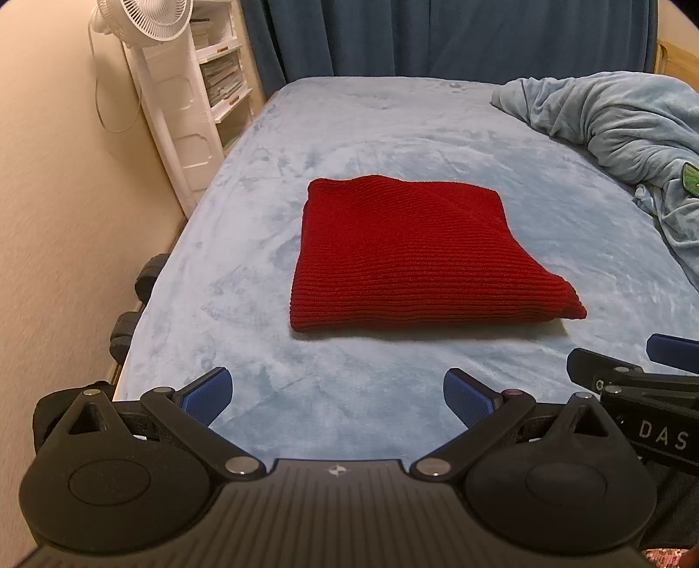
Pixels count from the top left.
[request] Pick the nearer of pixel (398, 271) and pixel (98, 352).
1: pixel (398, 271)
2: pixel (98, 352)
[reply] 1
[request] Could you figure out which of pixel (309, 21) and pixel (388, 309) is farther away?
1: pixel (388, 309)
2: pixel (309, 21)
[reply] 2
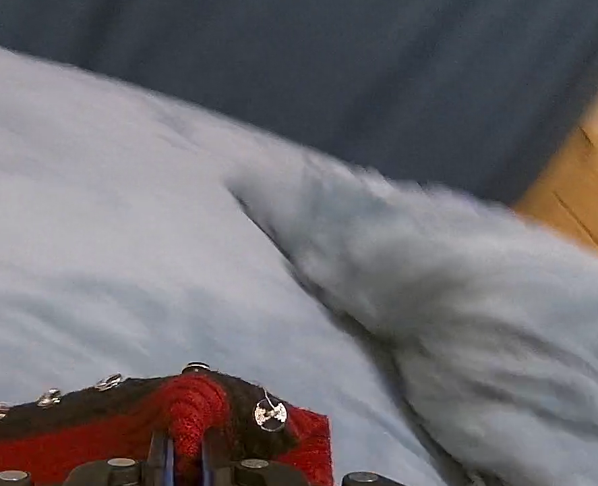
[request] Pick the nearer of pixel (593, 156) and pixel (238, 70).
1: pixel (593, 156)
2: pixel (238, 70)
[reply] 2
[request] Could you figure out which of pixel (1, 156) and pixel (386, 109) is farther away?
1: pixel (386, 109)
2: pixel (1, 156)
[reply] 1
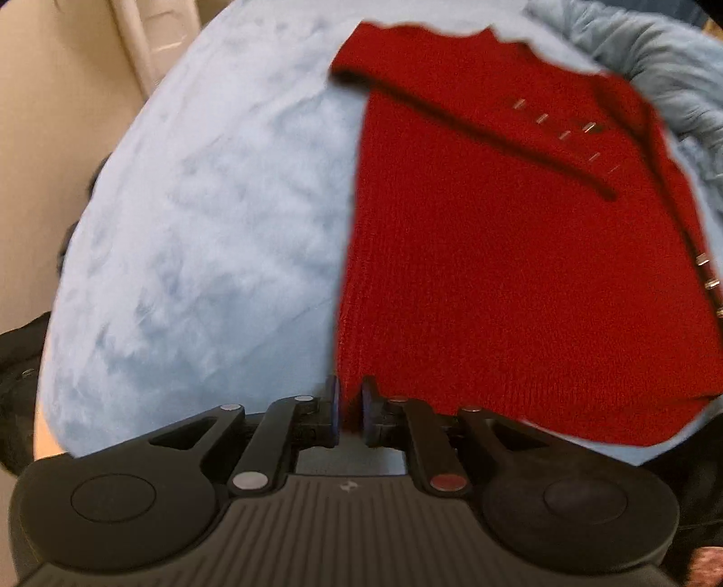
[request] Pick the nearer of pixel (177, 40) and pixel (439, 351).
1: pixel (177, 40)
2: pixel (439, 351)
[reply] 2
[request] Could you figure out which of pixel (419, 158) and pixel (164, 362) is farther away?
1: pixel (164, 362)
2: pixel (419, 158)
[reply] 2
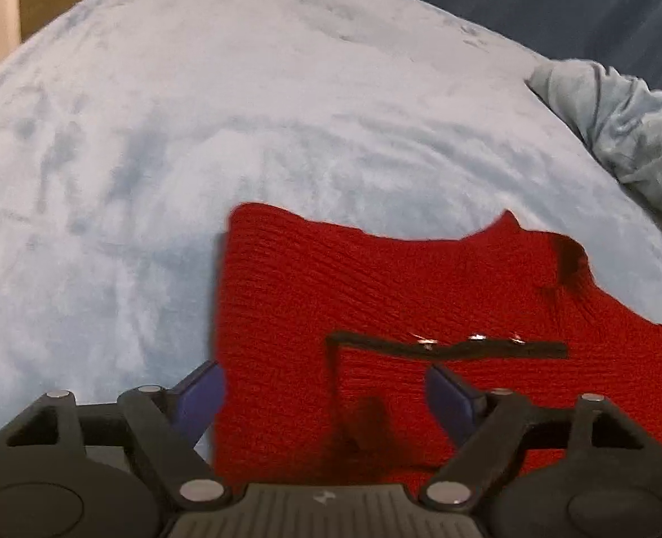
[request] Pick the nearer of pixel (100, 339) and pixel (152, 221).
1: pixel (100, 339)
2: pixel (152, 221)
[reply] 1
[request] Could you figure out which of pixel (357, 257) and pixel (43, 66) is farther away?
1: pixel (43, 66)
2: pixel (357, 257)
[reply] 1
